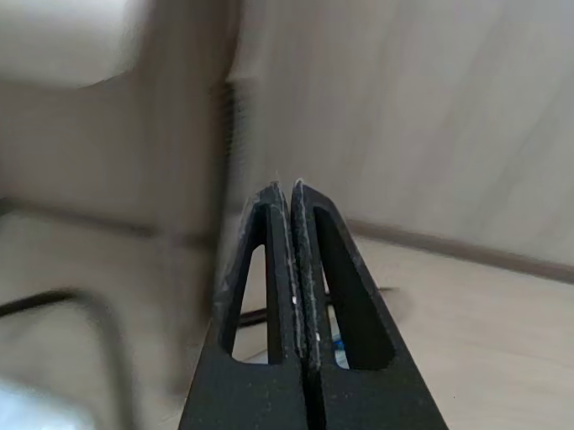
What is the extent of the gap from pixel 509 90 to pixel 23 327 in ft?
2.69

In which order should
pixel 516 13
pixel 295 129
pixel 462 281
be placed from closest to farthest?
1. pixel 516 13
2. pixel 295 129
3. pixel 462 281

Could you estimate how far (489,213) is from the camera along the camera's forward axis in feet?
2.54

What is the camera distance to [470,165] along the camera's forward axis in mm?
712

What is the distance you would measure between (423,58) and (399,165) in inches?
6.54

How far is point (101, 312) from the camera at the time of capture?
91.4 cm

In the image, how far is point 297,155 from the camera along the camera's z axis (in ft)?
2.47

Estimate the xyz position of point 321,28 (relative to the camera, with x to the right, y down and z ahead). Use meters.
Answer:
(0.037, -0.204, 0.595)

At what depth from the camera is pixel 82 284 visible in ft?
3.04

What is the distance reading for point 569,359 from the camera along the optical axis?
2.514 ft

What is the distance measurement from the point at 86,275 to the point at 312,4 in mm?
614

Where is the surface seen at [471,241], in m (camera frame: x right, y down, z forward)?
(0.272, 0.039, 0.823)

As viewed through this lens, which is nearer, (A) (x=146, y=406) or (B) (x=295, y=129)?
(B) (x=295, y=129)

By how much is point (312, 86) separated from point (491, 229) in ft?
1.13

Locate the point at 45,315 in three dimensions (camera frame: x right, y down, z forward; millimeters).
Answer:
(-416, 173, 899)

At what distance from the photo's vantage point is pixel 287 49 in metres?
0.62

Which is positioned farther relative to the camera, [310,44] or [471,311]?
[471,311]

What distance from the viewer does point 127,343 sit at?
0.90 metres

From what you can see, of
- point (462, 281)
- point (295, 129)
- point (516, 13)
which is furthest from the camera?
point (462, 281)

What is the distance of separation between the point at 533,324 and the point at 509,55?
0.40 metres

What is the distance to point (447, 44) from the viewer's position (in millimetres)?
586

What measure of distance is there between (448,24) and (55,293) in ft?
2.43

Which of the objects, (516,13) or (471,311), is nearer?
(516,13)
